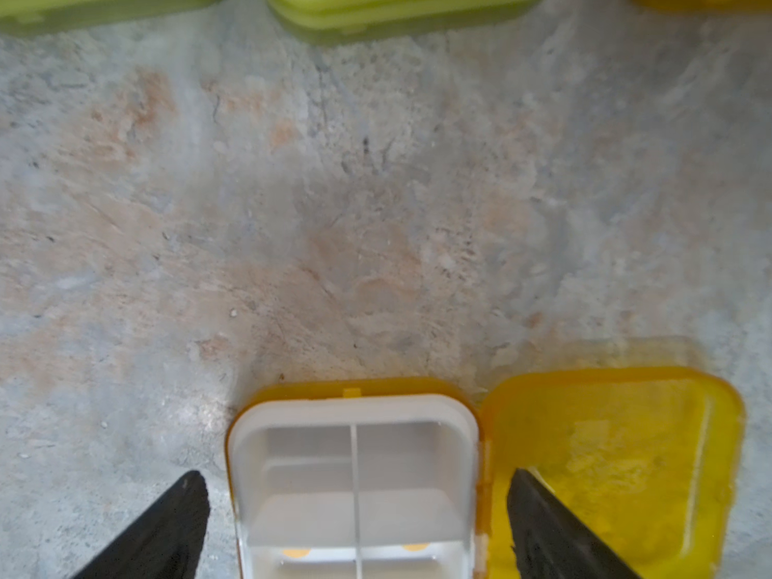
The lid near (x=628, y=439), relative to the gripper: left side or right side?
right
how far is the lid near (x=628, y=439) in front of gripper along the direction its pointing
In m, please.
0.016
